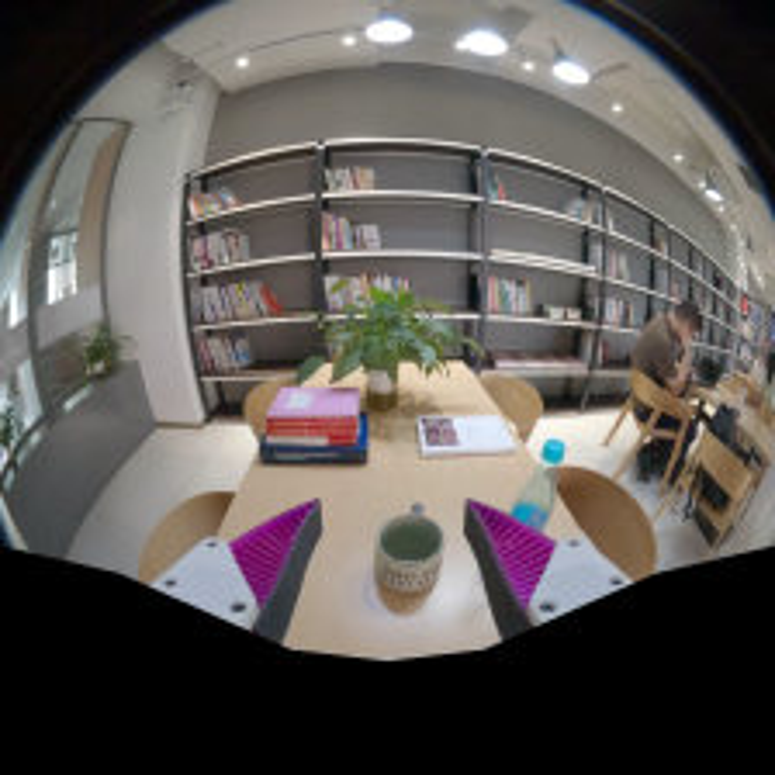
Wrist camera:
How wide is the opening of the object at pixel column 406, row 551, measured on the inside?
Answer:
9.0 centimetres
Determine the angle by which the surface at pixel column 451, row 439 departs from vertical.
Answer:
88 deg
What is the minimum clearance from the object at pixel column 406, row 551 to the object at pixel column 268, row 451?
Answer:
25.2 centimetres
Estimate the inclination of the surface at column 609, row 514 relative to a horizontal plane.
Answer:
76 deg
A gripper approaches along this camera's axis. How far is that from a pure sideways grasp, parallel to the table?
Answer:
24 deg
